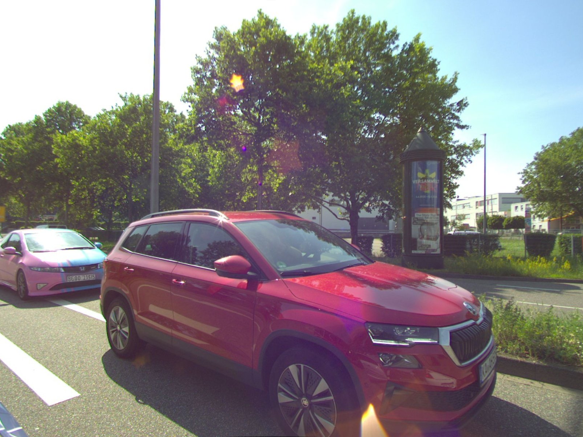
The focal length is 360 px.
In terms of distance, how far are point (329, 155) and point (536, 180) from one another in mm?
71013

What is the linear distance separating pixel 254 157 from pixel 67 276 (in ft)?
43.0

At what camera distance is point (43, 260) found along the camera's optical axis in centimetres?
701

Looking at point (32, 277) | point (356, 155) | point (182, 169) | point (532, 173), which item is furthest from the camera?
point (532, 173)

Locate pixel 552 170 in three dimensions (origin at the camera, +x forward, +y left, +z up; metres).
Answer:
(70.40, -48.71, 8.66)

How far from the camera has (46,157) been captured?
33.8 meters

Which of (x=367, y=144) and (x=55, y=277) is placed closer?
(x=55, y=277)

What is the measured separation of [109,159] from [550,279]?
2507cm

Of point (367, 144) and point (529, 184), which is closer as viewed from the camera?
point (367, 144)

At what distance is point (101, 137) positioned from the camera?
85.3ft

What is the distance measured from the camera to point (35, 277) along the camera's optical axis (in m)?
6.79

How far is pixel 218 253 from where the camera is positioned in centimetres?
426

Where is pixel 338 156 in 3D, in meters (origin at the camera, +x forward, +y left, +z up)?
(19.56, -2.48, 3.22)

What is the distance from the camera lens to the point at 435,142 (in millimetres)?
13886

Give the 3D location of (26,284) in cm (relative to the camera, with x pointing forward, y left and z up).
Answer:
(677, 511, -124)

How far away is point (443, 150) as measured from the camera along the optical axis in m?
13.8

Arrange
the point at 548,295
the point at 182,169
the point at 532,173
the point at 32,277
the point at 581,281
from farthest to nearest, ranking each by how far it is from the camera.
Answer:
the point at 532,173, the point at 182,169, the point at 581,281, the point at 548,295, the point at 32,277

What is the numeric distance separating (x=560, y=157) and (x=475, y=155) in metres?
58.6

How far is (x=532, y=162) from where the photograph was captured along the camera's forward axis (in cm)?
7483

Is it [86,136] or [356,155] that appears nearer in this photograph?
[356,155]

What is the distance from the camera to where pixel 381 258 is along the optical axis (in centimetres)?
370

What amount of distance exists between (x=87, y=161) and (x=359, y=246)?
83.7ft

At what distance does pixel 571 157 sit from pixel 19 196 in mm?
92037
